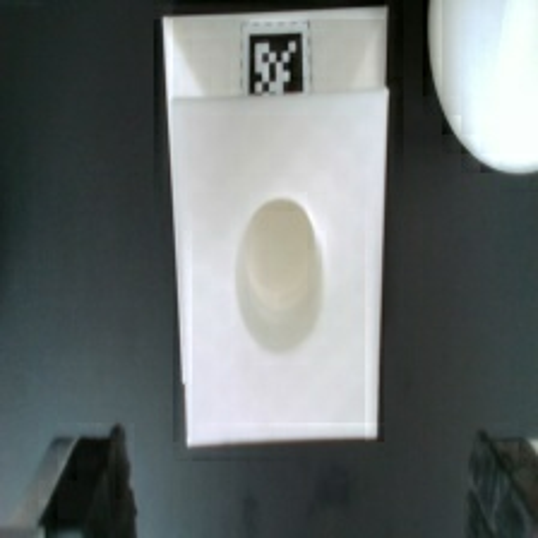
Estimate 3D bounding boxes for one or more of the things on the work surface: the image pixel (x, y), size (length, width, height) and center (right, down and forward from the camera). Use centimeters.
white box with hole: [277, 123]; [8.7, 7.3, 6.4]; [0.3, -1.6, 13.3] cm

